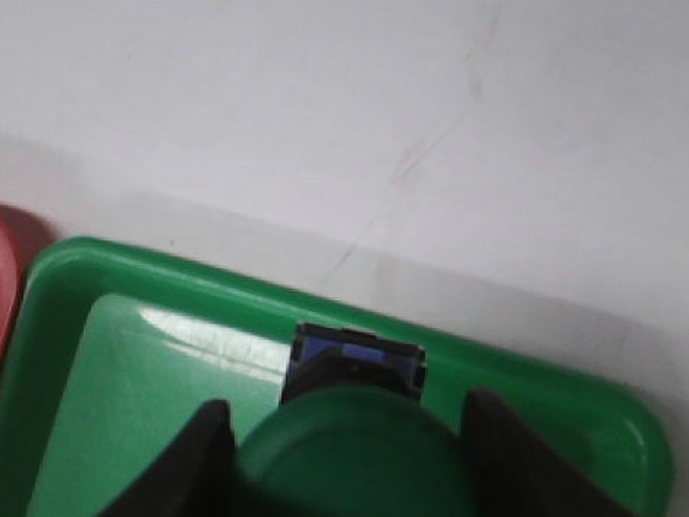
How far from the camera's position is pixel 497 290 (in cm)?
28.3

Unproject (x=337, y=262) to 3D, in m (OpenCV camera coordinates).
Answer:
(-0.003, 0.002, 0.293)

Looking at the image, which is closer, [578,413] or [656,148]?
[578,413]

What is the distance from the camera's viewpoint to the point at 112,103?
31.5 cm

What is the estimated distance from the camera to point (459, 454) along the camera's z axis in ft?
0.31

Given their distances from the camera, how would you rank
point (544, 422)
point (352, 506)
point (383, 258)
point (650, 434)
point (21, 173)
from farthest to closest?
point (21, 173)
point (383, 258)
point (544, 422)
point (650, 434)
point (352, 506)

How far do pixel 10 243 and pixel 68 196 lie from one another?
38mm

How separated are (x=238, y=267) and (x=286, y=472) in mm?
213

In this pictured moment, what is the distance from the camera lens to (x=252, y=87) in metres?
0.31

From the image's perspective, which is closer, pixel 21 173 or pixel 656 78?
pixel 656 78

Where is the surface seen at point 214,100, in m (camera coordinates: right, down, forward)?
(-0.056, -0.068, 0.309)

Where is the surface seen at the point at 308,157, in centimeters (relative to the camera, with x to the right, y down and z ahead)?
(-1.5, -4.2, 30.0)

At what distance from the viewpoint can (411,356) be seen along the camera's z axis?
122mm

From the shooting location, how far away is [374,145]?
0.30 meters

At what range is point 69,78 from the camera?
0.32 m

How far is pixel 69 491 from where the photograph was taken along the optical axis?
0.980ft

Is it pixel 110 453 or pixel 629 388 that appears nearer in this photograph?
pixel 629 388

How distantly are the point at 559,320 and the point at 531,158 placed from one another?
0.212ft

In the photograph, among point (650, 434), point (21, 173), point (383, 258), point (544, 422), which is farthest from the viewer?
point (21, 173)

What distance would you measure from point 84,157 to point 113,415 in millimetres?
111

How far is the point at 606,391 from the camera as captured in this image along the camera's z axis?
0.25 meters

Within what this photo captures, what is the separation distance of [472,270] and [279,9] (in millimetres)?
138

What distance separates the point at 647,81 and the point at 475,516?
0.24m
